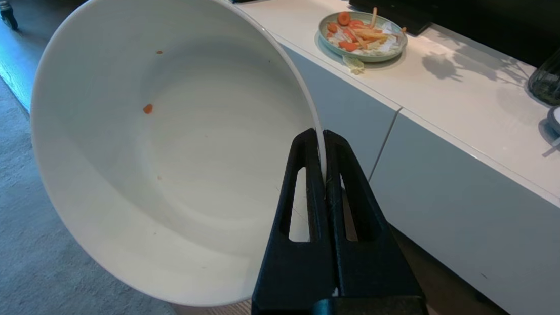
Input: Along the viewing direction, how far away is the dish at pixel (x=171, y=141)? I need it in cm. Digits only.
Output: 17.9
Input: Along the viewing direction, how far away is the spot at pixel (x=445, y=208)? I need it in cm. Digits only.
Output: 62.0
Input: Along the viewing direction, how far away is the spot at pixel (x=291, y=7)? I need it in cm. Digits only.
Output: 81.7
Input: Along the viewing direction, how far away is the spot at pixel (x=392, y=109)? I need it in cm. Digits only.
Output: 58.8
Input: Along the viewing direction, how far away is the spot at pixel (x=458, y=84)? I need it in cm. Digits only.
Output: 64.5
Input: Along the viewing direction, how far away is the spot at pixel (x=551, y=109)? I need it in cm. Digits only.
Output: 61.2
